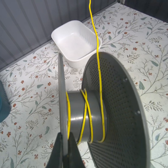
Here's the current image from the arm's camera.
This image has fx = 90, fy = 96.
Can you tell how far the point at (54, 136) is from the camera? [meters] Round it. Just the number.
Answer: 0.30
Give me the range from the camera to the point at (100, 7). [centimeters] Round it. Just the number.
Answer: 64
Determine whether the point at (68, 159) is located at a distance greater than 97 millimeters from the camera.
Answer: No.
